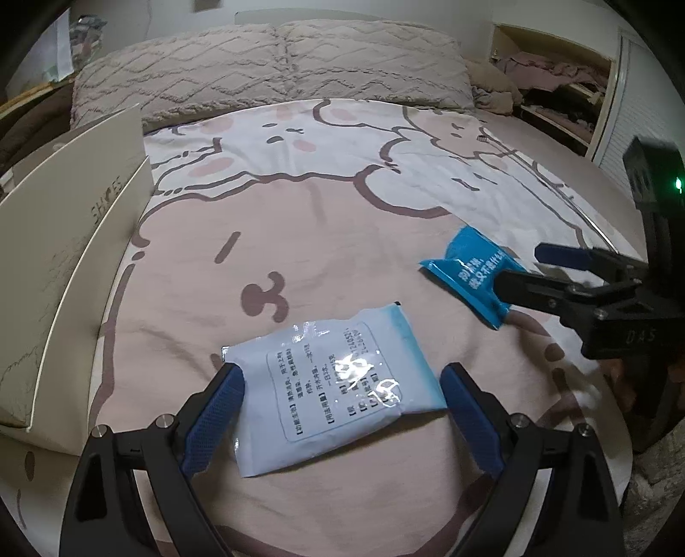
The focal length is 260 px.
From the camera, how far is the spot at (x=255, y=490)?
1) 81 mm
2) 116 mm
1) 81 mm
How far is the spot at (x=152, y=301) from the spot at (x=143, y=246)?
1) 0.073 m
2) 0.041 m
1) 0.073 m
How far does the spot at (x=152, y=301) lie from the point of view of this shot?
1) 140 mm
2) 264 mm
1) 140 mm
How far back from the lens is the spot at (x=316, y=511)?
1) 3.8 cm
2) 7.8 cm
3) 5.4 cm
2) 7.8 cm
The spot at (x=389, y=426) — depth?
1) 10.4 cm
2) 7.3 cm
1) 10.4 cm
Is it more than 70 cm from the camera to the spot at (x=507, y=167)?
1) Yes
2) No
2) No
